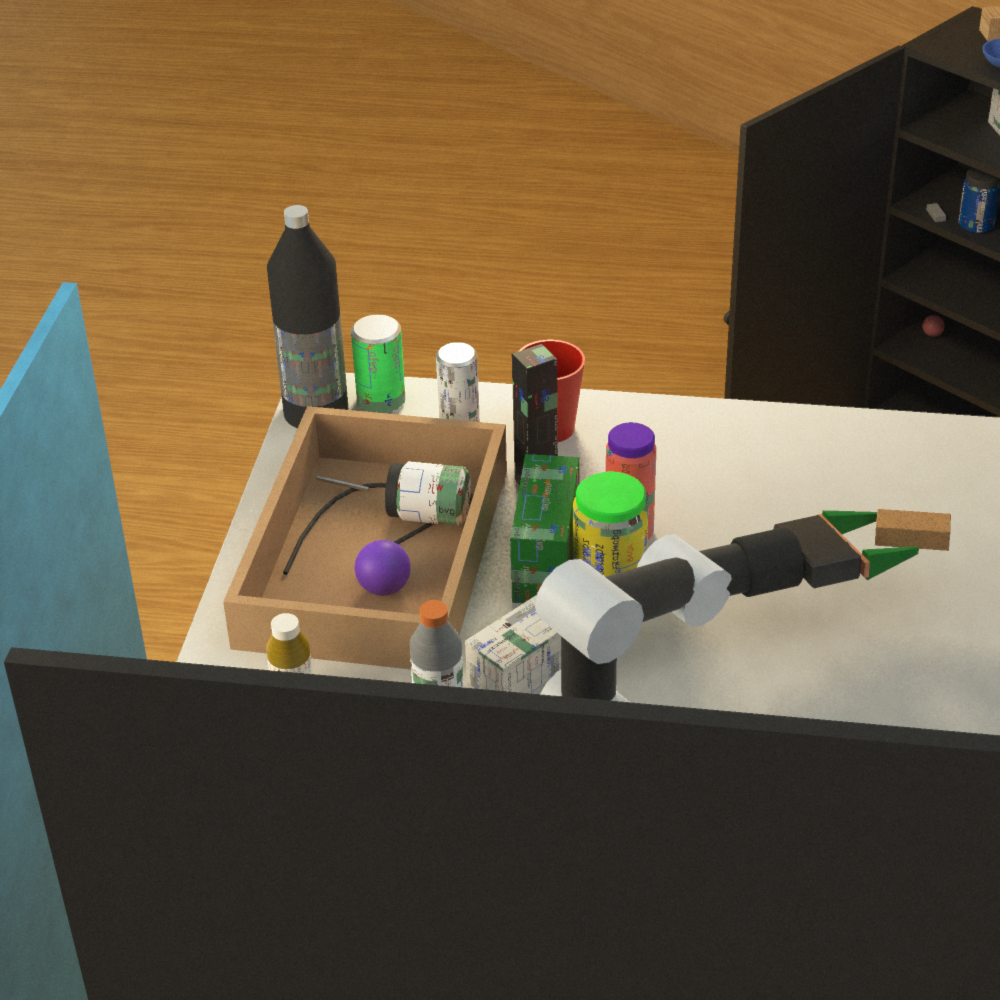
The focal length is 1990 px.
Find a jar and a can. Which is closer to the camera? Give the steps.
Jar: pixel (610, 522), depth ≈ 227.4 cm
Can: pixel (378, 364), depth ≈ 261.3 cm
Compare the depths: 227.4 < 261.3
Closer to the camera: jar
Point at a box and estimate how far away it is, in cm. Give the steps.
Location: (534, 405)
Endpoints: (513, 414), (557, 413)
Apparent size = sqrt((557 - 513)^2 + (414 - 413)^2) = 44 px
True size ≈ 5.5 cm
Depth = focal length * true size / apparent size = 1990 * 5.5 / 44 = 248.8 cm
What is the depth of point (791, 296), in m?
3.756
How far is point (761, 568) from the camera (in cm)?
223.4
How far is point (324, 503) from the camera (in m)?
2.521
